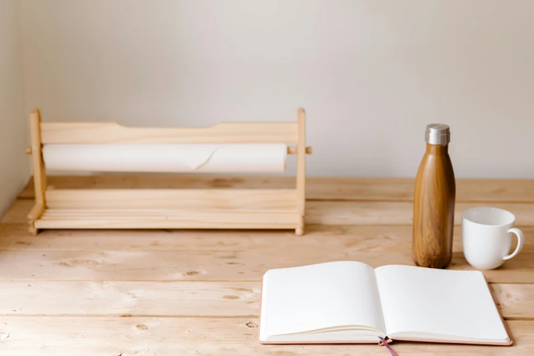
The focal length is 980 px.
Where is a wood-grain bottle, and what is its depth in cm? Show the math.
Position in the image: (434, 202)
Opposite edges: (431, 267), (438, 123)
Apparent span = sqrt((438 - 431)**2 + (267 - 123)**2) = 144 px
True span ~ 23.1 cm
Distance = focal length * true span / apparent span = 980 * 23.1 / 144 = 157.2 cm
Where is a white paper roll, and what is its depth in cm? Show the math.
Position in the image: (166, 158)
Opposite edges: (43, 156), (286, 156)
Apparent span = 286 - 43 = 243 px
True span ~ 42.8 cm
Distance = focal length * true span / apparent span = 980 * 42.8 / 243 = 172.6 cm
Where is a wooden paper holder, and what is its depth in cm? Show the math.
Position in the image: (167, 198)
Opposite edges: (34, 182), (304, 182)
Apparent span = 304 - 34 = 270 px
True span ~ 47.9 cm
Distance = focal length * true span / apparent span = 980 * 47.9 / 270 = 173.9 cm
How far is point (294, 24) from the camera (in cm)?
189.9
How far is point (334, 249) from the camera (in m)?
1.662
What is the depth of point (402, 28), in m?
1.898
